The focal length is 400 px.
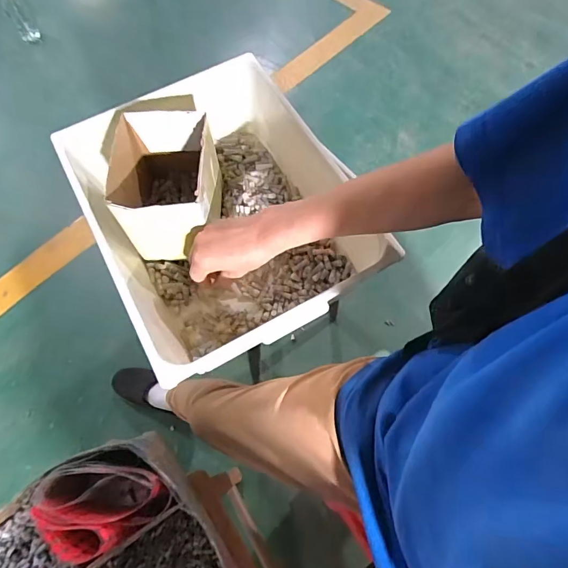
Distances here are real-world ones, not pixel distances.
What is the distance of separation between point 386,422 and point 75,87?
1.941m

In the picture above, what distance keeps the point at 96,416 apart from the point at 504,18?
2.092 m

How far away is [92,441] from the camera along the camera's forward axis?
98.9cm

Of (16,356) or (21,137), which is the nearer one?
(16,356)

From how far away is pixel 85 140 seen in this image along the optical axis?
1.697ft

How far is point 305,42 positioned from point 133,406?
5.317ft

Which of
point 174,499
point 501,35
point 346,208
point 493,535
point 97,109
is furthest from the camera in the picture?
point 97,109

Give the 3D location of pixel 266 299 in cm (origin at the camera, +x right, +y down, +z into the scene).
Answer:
(-2.3, 2.1, 52.3)

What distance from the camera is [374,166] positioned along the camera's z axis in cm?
140.9

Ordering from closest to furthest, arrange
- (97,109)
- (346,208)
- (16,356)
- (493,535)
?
(493,535) < (346,208) < (16,356) < (97,109)

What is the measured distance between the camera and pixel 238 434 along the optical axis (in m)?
0.538

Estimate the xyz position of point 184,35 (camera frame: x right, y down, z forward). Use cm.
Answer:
(-41.7, -104.5, 168.8)

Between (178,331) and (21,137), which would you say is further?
(21,137)

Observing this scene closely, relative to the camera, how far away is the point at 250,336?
400mm

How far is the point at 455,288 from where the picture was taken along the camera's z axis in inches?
17.13

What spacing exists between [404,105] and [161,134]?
3.972ft

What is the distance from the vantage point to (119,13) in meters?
1.862

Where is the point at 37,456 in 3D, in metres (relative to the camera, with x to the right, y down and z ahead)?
(-0.595, 0.417, 0.968)

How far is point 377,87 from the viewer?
1.458 meters

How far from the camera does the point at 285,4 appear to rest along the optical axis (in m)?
1.741

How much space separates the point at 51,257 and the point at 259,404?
966mm

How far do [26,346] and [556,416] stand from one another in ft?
4.132

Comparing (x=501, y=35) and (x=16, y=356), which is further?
(x=501, y=35)
